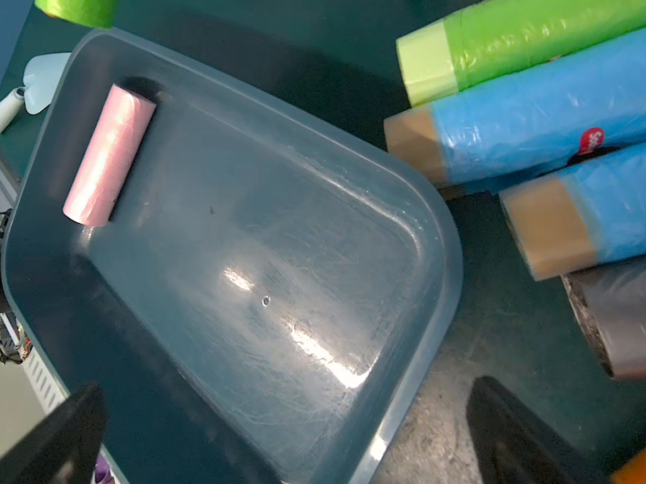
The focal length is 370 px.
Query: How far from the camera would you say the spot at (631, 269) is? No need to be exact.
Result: About 18 cm.
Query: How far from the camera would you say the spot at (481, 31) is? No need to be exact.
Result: About 20 cm.
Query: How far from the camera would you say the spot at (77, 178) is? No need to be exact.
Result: About 32 cm.
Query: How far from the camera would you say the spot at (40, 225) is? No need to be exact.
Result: About 33 cm.
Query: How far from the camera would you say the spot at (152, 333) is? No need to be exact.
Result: About 33 cm.
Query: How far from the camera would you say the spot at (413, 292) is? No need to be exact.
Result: About 25 cm.
